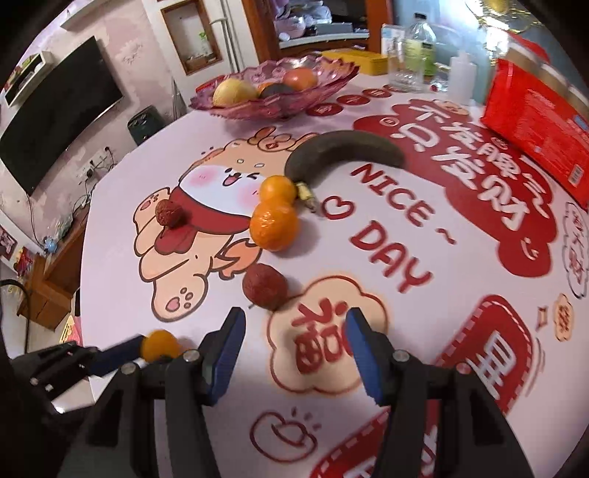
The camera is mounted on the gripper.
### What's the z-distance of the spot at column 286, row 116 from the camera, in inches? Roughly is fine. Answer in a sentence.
From the lens, the spot at column 286, row 116 is about 12 inches away.

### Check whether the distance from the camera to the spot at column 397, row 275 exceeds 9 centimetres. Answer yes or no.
Yes

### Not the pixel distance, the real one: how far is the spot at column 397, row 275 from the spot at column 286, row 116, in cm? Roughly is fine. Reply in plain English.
Straight-line distance, the spot at column 397, row 275 to the spot at column 286, row 116: 29 centimetres.

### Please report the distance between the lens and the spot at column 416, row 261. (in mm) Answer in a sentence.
The spot at column 416, row 261 has a depth from the camera of 160 millimetres.

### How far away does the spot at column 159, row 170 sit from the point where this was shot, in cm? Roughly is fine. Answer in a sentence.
The estimated depth of the spot at column 159, row 170 from the camera is 30 centimetres.

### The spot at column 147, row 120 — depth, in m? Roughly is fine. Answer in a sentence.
The distance between the lens and the spot at column 147, row 120 is 1.00 metres.

